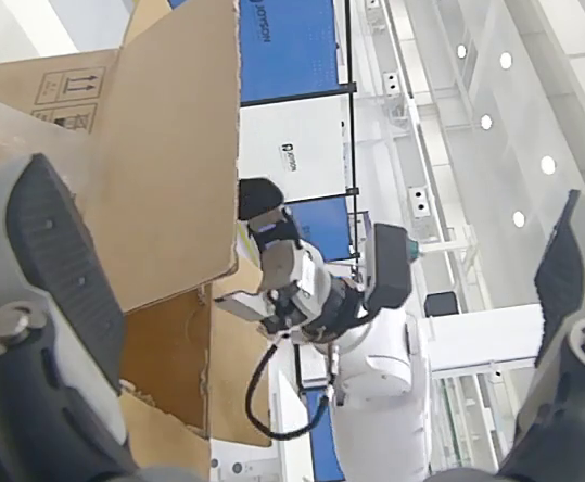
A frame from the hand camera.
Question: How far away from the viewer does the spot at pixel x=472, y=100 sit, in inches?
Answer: About 264.2 in

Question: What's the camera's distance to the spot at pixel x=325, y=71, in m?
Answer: About 3.403 m

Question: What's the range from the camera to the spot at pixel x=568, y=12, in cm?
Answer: About 489.9 cm

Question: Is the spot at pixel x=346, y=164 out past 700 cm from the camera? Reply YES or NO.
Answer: NO

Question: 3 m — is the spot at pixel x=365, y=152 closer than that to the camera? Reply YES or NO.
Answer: NO

